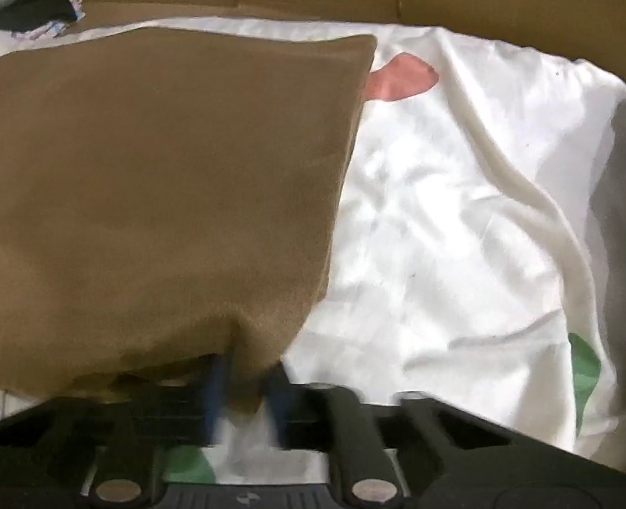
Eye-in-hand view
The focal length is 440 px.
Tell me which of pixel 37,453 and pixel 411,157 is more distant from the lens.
pixel 411,157
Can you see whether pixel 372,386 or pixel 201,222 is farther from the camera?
pixel 201,222
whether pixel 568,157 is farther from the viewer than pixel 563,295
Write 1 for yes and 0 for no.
1
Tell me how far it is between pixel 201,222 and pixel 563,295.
17.6 centimeters
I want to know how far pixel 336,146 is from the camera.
23.3 centimeters
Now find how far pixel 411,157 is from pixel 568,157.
10.3 centimeters
